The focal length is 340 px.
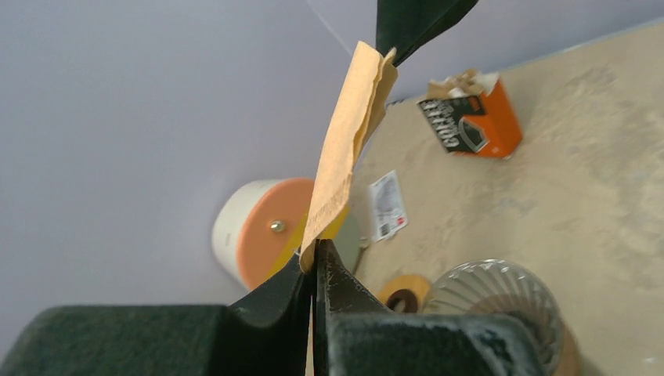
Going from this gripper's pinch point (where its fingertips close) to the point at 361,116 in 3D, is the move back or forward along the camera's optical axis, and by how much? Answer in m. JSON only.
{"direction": "back", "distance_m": 0.039}

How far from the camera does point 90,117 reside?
0.561m

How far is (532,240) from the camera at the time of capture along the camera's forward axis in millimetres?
466

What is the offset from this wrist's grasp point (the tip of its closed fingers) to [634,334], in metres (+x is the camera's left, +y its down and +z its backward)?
(-0.310, 0.121, -0.190)

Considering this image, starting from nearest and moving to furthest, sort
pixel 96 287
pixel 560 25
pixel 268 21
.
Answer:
pixel 96 287, pixel 560 25, pixel 268 21

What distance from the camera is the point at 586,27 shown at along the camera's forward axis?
629mm

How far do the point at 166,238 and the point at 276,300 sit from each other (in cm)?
63.3

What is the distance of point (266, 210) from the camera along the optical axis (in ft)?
1.808

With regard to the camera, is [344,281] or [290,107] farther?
[290,107]

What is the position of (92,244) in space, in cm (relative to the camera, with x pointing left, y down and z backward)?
(41.1, 9.0, -56.0)

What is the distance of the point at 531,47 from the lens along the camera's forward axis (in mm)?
706

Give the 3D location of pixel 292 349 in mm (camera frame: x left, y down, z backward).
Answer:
(9, 32, -67)

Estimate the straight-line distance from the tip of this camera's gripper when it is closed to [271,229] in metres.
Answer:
0.420

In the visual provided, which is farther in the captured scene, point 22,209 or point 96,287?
point 96,287

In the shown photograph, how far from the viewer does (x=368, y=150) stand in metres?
0.921

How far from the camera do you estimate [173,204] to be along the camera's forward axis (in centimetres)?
64.3

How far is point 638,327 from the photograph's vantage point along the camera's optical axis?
34.0 cm

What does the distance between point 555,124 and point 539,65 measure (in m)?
0.179

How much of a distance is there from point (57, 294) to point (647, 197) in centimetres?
84.6

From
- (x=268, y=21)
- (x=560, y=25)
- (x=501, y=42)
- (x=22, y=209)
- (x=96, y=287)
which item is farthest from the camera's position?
(x=268, y=21)

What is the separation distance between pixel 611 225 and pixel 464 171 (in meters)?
0.254

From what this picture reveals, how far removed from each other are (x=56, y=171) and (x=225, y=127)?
29.7cm

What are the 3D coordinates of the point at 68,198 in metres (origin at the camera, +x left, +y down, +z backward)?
(0.436, 0.012, -0.541)

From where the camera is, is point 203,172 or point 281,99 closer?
point 203,172

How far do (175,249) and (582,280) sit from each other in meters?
0.650

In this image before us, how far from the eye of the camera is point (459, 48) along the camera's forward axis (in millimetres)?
788

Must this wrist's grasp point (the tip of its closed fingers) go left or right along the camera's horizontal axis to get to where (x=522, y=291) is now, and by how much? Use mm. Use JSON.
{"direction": "right", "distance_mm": 152}
